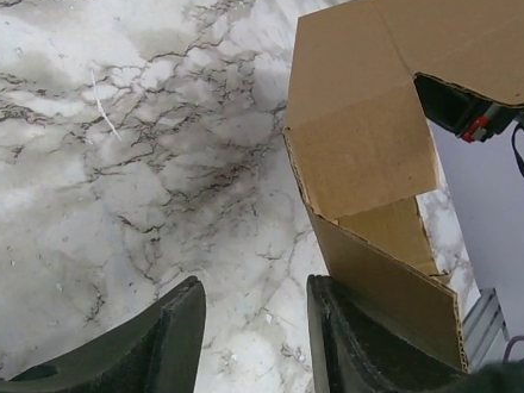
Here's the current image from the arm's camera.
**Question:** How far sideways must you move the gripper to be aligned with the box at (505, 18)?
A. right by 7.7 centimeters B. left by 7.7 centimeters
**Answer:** A. right by 7.7 centimeters

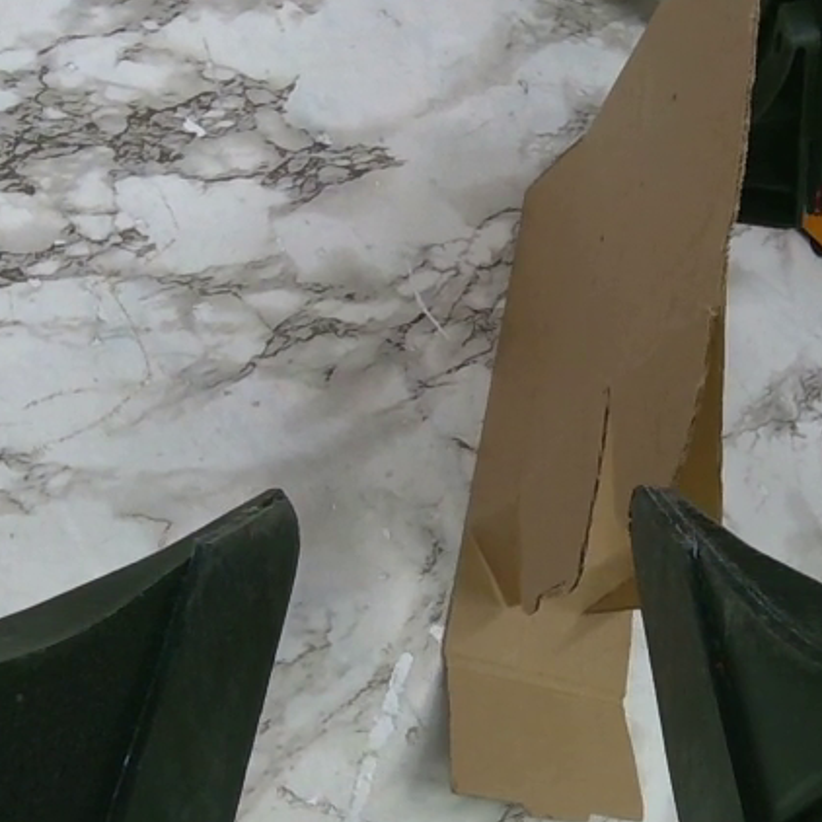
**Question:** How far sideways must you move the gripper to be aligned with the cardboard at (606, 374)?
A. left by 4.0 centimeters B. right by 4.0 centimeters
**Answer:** B. right by 4.0 centimeters

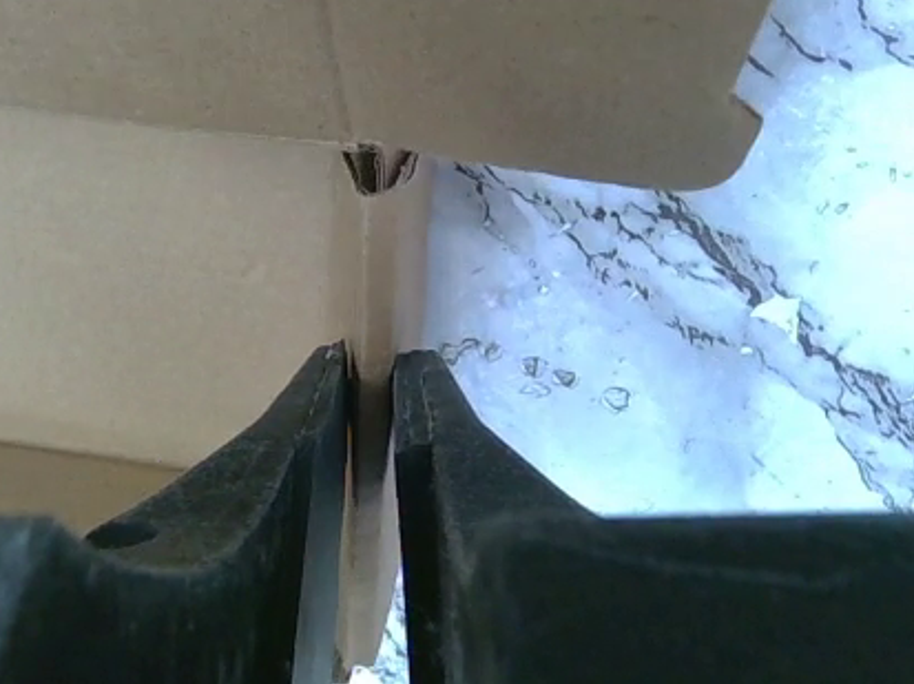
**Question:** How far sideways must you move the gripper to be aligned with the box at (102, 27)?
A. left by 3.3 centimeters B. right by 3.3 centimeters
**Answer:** A. left by 3.3 centimeters

